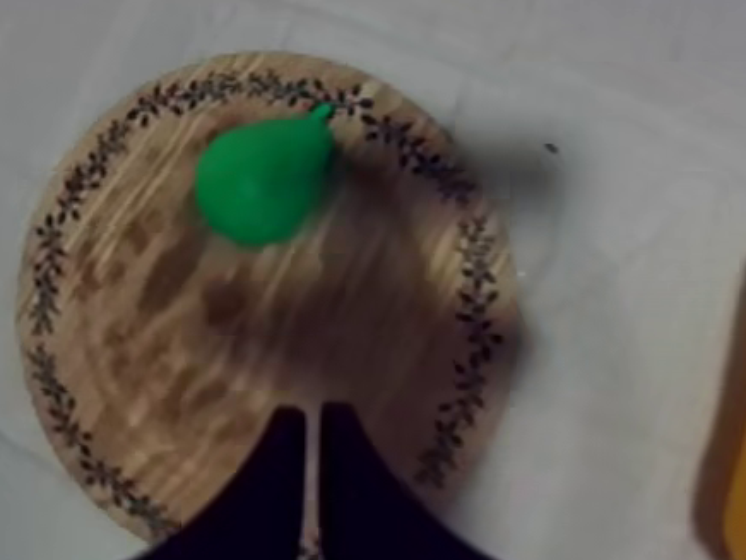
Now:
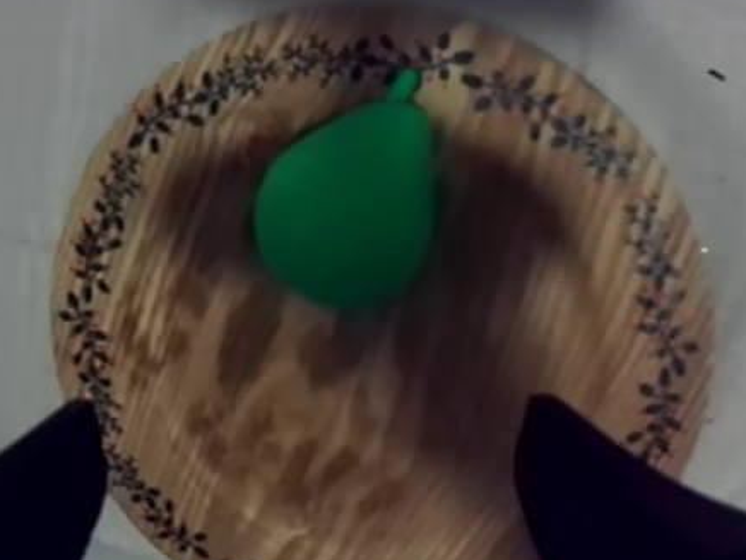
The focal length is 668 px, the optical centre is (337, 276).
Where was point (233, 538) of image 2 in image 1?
[113, 443]
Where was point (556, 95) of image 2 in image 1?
[424, 139]
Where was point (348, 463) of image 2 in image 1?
[217, 392]
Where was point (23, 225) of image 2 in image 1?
[29, 161]
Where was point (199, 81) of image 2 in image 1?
[188, 85]
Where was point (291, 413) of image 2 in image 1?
[185, 342]
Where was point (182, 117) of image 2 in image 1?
[169, 106]
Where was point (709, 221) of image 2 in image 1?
[528, 250]
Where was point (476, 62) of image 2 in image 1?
[374, 108]
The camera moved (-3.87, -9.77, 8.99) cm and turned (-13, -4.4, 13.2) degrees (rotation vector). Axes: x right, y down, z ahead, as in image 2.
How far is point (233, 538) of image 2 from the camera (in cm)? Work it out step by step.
Match in image 1: (113, 443)
Lens distortion: too large to triangulate
Depth ≈ 32.3 cm
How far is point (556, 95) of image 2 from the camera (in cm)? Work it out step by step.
Match in image 1: (424, 139)
Lens distortion: too large to triangulate
Depth ≈ 24.4 cm
